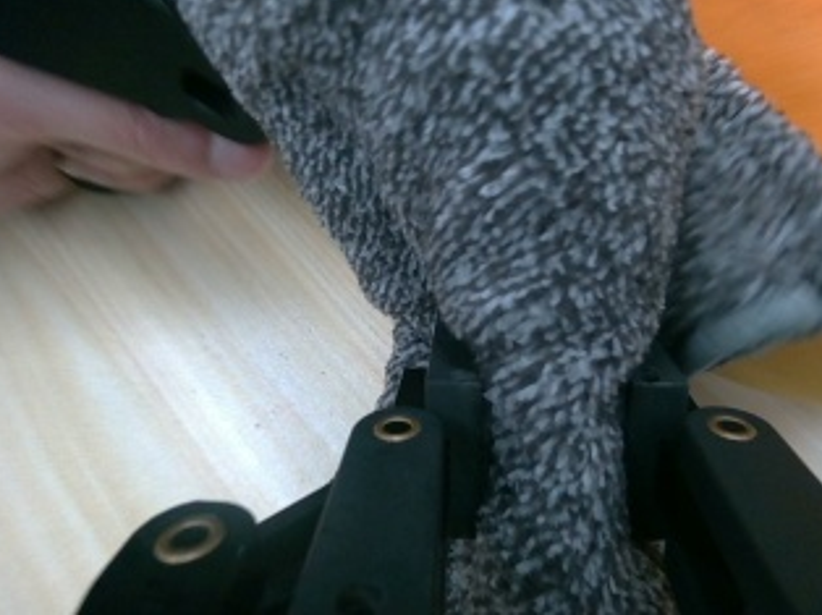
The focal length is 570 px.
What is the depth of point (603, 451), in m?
0.07
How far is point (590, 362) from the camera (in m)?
0.07
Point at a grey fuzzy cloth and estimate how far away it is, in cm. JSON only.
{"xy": [569, 192], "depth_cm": 7.0}
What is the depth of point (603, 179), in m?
0.07
